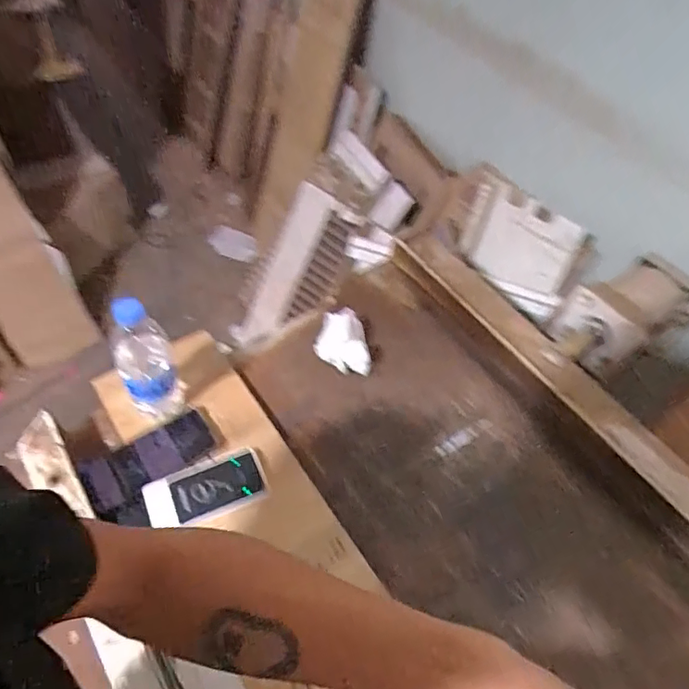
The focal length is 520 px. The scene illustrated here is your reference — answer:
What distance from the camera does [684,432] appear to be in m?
0.88

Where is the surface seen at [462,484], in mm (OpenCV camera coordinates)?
(169, 201, 747)

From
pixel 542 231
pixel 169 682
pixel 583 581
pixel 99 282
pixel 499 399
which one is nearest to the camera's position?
pixel 169 682

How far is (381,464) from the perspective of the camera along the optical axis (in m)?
0.75

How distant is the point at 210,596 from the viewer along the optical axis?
33.0 centimetres

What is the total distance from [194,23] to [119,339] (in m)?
0.94

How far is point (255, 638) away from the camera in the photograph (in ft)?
1.07

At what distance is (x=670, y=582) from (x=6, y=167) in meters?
1.66

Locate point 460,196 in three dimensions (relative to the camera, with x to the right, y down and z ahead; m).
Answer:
(0.288, -0.366, 1.289)

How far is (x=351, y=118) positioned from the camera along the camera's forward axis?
4.556 ft

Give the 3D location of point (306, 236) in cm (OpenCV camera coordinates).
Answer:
(-11.3, -31.7, 152.8)

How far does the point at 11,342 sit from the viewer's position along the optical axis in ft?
5.17

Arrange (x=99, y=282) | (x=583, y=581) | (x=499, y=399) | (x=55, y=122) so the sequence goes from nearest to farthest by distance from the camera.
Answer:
(x=583, y=581) → (x=499, y=399) → (x=55, y=122) → (x=99, y=282)

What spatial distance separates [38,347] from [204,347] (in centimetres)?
109.5

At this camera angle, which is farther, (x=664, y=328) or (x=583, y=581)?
(x=664, y=328)

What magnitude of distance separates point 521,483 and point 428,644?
0.46m

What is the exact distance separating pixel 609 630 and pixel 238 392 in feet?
1.95

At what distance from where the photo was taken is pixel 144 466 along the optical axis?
68.2 cm

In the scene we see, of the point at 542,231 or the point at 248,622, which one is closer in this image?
the point at 248,622

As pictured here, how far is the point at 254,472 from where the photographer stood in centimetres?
69.3

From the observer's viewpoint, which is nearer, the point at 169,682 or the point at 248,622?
the point at 248,622

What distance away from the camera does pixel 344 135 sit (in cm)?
144.9

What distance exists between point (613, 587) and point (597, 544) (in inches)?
2.52
